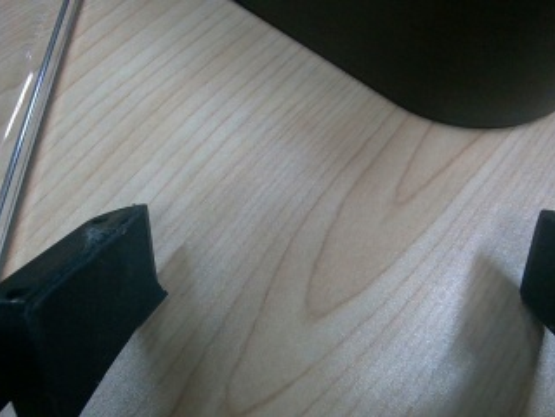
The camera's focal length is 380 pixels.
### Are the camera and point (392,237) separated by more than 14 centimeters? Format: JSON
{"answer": false}

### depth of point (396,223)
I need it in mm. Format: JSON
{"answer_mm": 101}

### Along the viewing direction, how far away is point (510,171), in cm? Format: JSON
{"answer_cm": 10.5}

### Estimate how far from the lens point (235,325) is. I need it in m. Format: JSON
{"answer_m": 0.093}

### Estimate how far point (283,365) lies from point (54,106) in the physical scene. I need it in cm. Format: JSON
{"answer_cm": 10.7}

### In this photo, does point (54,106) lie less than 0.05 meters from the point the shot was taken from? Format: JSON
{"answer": false}

